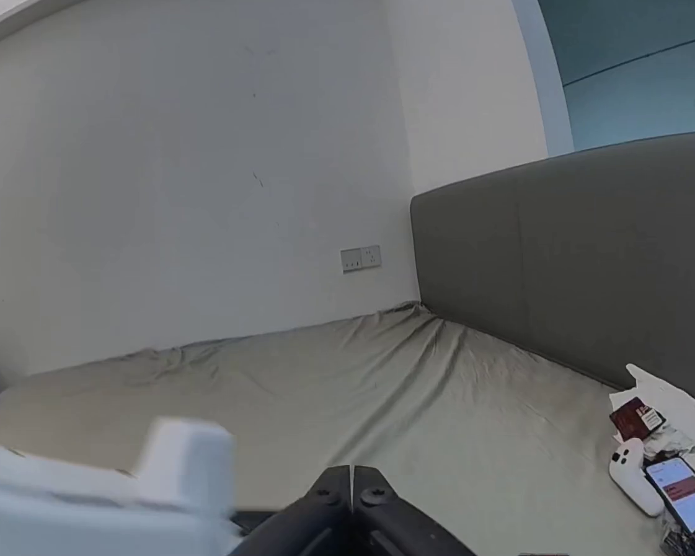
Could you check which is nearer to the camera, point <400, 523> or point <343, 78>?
Point <400, 523>
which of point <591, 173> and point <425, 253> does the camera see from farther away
Point <425, 253>
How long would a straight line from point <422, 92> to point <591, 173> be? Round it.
About 94 cm
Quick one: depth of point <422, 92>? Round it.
About 132 cm
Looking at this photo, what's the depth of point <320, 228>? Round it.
About 150 cm
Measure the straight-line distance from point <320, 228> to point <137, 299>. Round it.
About 85 cm
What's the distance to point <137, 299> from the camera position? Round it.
About 134 cm
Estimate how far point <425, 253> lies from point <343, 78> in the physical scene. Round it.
About 88 cm
